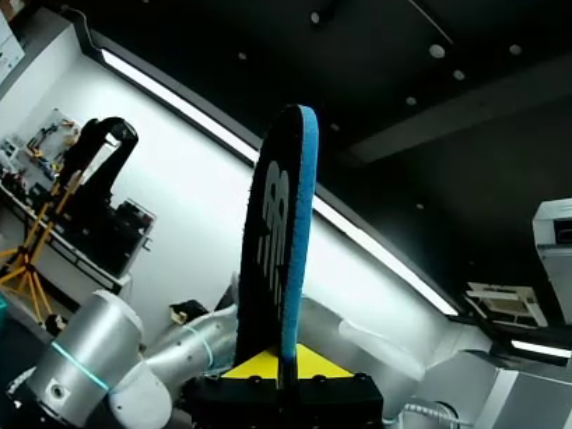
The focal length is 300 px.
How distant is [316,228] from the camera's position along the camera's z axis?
3542 mm

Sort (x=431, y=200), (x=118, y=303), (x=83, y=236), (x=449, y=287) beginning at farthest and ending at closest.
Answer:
1. (x=449, y=287)
2. (x=431, y=200)
3. (x=83, y=236)
4. (x=118, y=303)

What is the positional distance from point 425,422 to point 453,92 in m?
2.017

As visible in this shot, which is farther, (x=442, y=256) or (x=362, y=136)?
(x=442, y=256)

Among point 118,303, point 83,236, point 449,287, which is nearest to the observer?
point 118,303

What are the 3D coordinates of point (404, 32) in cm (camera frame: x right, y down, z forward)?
(87.1, -137.1, 177.4)

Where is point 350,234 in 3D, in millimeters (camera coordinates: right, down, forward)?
(783, 235, 3542)

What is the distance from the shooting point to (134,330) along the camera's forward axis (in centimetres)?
33.6

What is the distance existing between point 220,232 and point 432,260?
9.071 ft

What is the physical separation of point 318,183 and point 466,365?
9.445 ft

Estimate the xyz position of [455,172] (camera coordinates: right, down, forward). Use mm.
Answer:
(1767, -464, 2723)

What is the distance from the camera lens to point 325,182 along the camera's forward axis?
3268 millimetres

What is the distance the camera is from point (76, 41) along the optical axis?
8.161ft

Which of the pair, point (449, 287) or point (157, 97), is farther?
point (449, 287)

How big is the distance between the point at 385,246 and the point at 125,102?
3.560 metres

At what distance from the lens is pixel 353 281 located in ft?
11.853

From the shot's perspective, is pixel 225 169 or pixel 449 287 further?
pixel 449 287

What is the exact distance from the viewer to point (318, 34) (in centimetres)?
223.4

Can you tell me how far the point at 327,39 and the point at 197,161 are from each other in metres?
1.854

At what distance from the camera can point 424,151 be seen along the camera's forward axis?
2778 millimetres

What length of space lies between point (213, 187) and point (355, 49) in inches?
79.40

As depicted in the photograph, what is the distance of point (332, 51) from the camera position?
7.621ft

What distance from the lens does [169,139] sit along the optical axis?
3.059m
